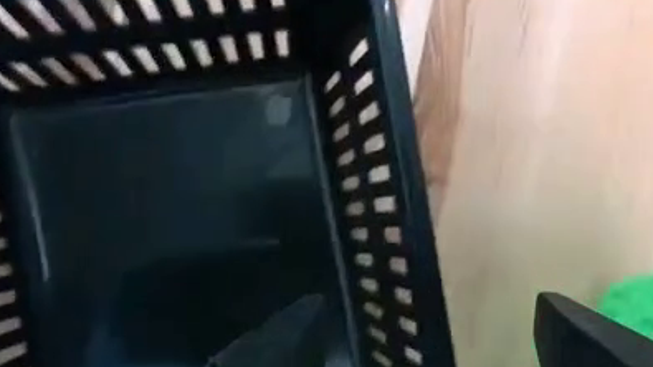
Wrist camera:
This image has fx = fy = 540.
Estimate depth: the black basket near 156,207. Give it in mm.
160 millimetres
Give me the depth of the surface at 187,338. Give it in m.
0.158 metres
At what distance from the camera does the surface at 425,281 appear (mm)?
104 millimetres
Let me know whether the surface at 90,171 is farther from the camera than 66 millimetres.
yes
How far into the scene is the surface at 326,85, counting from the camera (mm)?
151 millimetres
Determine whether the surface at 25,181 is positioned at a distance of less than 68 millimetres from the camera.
no
